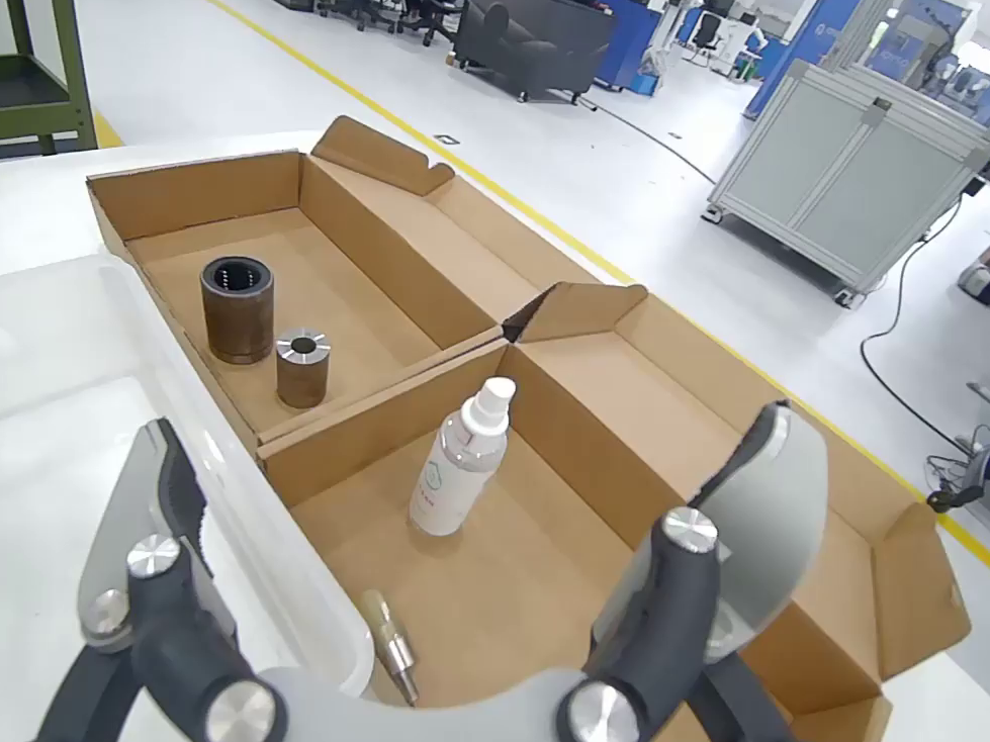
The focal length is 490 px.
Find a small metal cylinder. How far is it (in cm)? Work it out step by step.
Pixel: (303, 370)
Edge pixels: (276, 369), (329, 369)
Size in pixels = 329 - 276 = 53 px
True size ~ 3.7 cm
Depth = focal length * true size / size in pixels = 490 * 3.7 / 53 = 34.2 cm
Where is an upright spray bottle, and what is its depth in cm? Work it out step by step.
Pixel: (460, 470)
Edge pixels: (435, 440), (496, 470)
Size in pixels = sqrt((496 - 435)**2 + (470 - 440)**2) = 68 px
True size ~ 3.9 cm
Depth = focal length * true size / size in pixels = 490 * 3.9 / 68 = 28.1 cm
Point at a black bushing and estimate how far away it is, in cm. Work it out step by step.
Pixel: (238, 310)
Edge pixels: (237, 256), (237, 364)
Size in pixels = 364 - 256 = 108 px
True size ~ 8.4 cm
Depth = focal length * true size / size in pixels = 490 * 8.4 / 108 = 38.1 cm
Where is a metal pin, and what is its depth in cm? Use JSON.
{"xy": [391, 646], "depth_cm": 26.9}
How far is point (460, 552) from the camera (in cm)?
32.8
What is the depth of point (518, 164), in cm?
236.2
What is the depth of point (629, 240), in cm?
208.8
